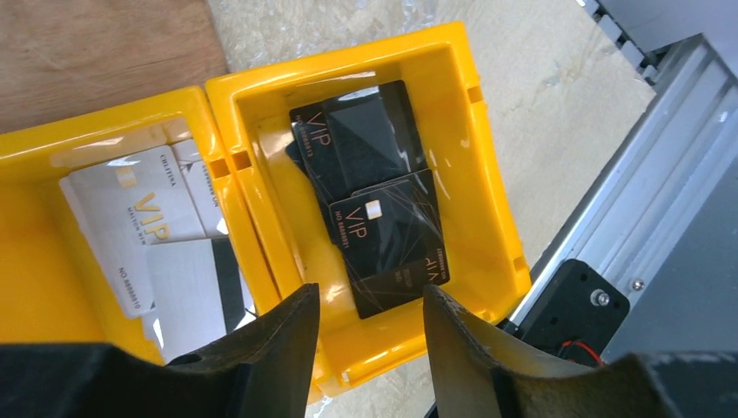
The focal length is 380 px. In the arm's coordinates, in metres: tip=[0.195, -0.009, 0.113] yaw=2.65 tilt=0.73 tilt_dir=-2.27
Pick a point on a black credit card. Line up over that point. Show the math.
Black credit card: pixel (385, 219)
Where the gripper would land: (347, 242)
Error right in the picture ≈ 0.025 m
Error up in the picture ≈ 0.013 m
Picture right, in the arm's axes = (cos(yaw), sin(yaw)) = (cos(2.65), sin(2.65)) = (-0.882, 0.472)
Picture up, in the arm's axes = (-sin(yaw), cos(yaw)) = (-0.472, -0.882)
Move = error right · picture right + error up · picture up = 0.025 · (-0.882, 0.472) + 0.013 · (-0.472, -0.882) = (-0.028, 0.000) m
New position = tip + move = (0.195, -0.009) + (-0.028, 0.000) = (0.167, -0.009) m
Distance to move = √((-0.028)² + 0.000²) = 0.028 m
Already lined up (within 0.02 m)? 0.028 ≥ 0.02, so no
